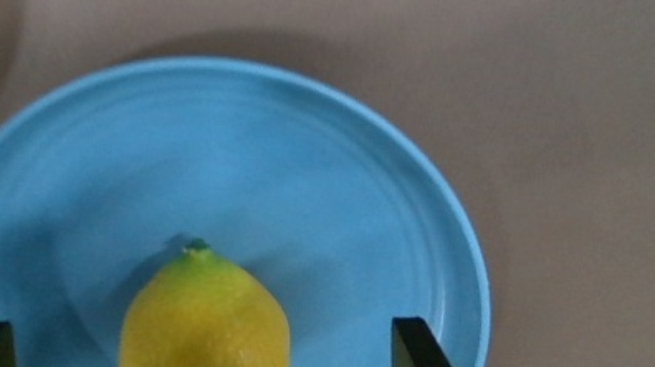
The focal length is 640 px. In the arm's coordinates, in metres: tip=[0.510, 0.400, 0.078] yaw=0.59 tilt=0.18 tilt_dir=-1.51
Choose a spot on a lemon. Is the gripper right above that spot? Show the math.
Lemon: at (204, 357)
Where the gripper would land: (232, 209)
Error right in the picture: about -0.004 m
Error up in the picture: about -0.025 m
Picture right, in the arm's axes = (cos(yaw), sin(yaw)) = (cos(0.59), sin(0.59)) = (0.831, 0.556)
Picture up, in the arm's axes = (-sin(yaw), cos(yaw)) = (-0.556, 0.831)
Move = error right * picture right + error up * picture up = -0.004 * (0.831, 0.556) + (-0.025) * (-0.556, 0.831) = (0.011, -0.023) m
Target = tip + move = (0.510, 0.400) + (0.011, -0.023) = (0.521, 0.377) m
Length of the move = sqrt(0.011^2 + (-0.023)^2) = 0.025 m
Lined up (within 0.02 m)? 0.025 >= 0.02, so no
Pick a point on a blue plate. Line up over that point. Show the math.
Blue plate: at (152, 154)
Where the gripper would land: (232, 209)
Error right in the picture: about -0.027 m
Error up in the picture: about 0.021 m
Picture right, in the arm's axes = (cos(yaw), sin(yaw)) = (cos(0.59), sin(0.59)) = (0.831, 0.556)
Picture up, in the arm's axes = (-sin(yaw), cos(yaw)) = (-0.556, 0.831)
Move = error right * picture right + error up * picture up = -0.027 * (0.831, 0.556) + 0.021 * (-0.556, 0.831) = (-0.034, 0.002) m
Target = tip + move = (0.510, 0.400) + (-0.034, 0.002) = (0.476, 0.402) m
Length of the move = sqrt((-0.034)^2 + 0.002^2) = 0.034 m
Lined up before moving (within 0.02 m)? 0.034 >= 0.02, so no
